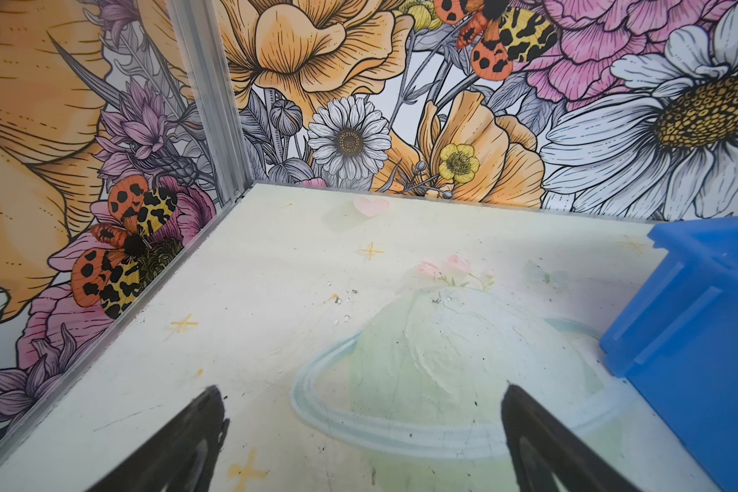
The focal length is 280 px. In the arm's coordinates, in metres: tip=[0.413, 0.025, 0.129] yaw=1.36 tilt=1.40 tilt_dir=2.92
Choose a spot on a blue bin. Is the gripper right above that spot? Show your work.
Blue bin: at (689, 340)
Going straight down, the gripper lands: below the image
Gap right in the image ≈ 0.206 m
Gap up in the image ≈ 0.059 m
Image right, in the arm's axes = (cos(yaw), sin(yaw)) = (cos(1.36), sin(1.36)) = (0.209, 0.978)
Image up, in the arm's axes = (-sin(yaw), cos(yaw)) = (-0.978, 0.209)
Move = gap right × image right + gap up × image up = 0.206 × (0.209, 0.978) + 0.059 × (-0.978, 0.209) = (-0.015, 0.214) m
New position = tip + move = (0.413, 0.025) + (-0.015, 0.214) = (0.398, 0.239) m
Length of the move = √((-0.015)² + 0.214²) = 0.215 m
Lined up (within 0.02 m)? 0.215 ≥ 0.02, so no
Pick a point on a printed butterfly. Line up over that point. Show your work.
Printed butterfly: at (106, 277)
Going straight down, the gripper lands: below the image
Gap right in the image ≈ -0.261 m
Gap up in the image ≈ 0.174 m
Image right, in the arm's axes = (cos(yaw), sin(yaw)) = (cos(1.36), sin(1.36)) = (0.209, 0.978)
Image up, in the arm's axes = (-sin(yaw), cos(yaw)) = (-0.978, 0.209)
Move = gap right × image right + gap up × image up = -0.261 × (0.209, 0.978) + 0.174 × (-0.978, 0.209) = (-0.225, -0.219) m
New position = tip + move = (0.413, 0.025) + (-0.225, -0.219) = (0.188, -0.194) m
Length of the move = √((-0.225)² + (-0.219)²) = 0.314 m
Lined up to begin with (within 0.02 m)? 0.314 ≥ 0.02, so no
